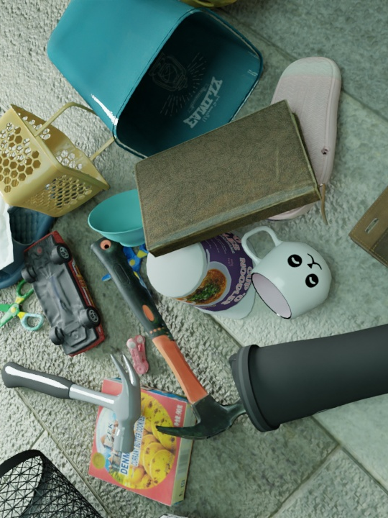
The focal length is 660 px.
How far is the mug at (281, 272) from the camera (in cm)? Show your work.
Edges: (262, 225), (308, 311)
Physical size across the line of sight ≈ 11.9 cm
Size in pixels = √((308 - 262)² + (311 - 225)²) = 98 px
Depth = focal length · physical size / size in pixels = 660 · 11.9 / 98 = 80.1 cm
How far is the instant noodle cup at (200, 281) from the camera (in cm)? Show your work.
Edges: (145, 267), (252, 267)
Physical size across the line of sight ≈ 13.9 cm
Size in pixels = 252 - 145 = 107 px
Depth = focal length · physical size / size in pixels = 660 · 13.9 / 107 = 85.7 cm
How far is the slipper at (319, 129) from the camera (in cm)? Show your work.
Edges: (306, 56), (304, 214)
Physical size across the line of sight ≈ 19.8 cm
Size in pixels = √((306 - 304)² + (214 - 56)²) = 158 px
Depth = focal length · physical size / size in pixels = 660 · 19.8 / 158 = 82.7 cm
